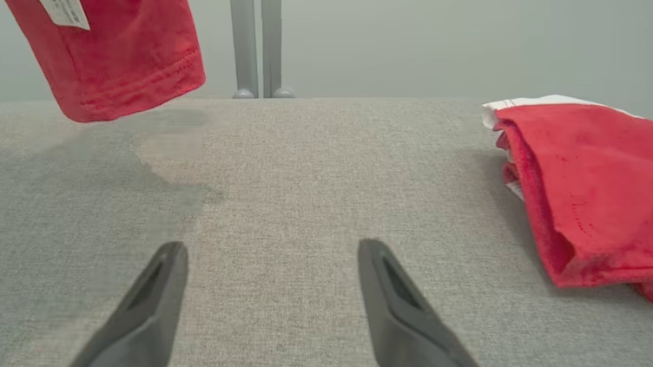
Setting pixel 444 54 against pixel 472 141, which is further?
pixel 444 54

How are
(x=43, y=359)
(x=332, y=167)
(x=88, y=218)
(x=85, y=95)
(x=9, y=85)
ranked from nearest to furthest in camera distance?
(x=43, y=359), (x=85, y=95), (x=88, y=218), (x=332, y=167), (x=9, y=85)

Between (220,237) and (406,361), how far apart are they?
0.190 m

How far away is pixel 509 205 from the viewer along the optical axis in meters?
0.303

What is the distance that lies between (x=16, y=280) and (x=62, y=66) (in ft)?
0.402

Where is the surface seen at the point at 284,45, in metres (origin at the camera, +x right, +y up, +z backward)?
(-0.070, 0.225, -0.720)

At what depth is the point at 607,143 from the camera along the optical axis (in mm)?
300

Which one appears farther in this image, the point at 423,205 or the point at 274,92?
the point at 274,92

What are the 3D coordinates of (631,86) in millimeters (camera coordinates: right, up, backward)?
(508, 161, -809)

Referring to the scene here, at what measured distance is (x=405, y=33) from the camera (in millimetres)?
726

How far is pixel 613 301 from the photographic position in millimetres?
245

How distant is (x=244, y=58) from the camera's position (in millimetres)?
723

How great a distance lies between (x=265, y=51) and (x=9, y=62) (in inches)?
17.47

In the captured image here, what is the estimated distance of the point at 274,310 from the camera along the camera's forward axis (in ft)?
0.704

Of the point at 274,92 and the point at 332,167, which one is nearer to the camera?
the point at 332,167

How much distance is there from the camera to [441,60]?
75.5 centimetres

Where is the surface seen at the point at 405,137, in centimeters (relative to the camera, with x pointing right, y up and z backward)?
(6.4, 3.7, -37.5)

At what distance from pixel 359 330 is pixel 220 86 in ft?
2.028

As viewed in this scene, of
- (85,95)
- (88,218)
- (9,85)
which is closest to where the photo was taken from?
(85,95)

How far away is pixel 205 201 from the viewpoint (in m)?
0.278

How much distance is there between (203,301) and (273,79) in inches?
23.21

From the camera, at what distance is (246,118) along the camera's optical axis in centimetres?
39.2

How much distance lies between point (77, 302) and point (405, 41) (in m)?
0.652
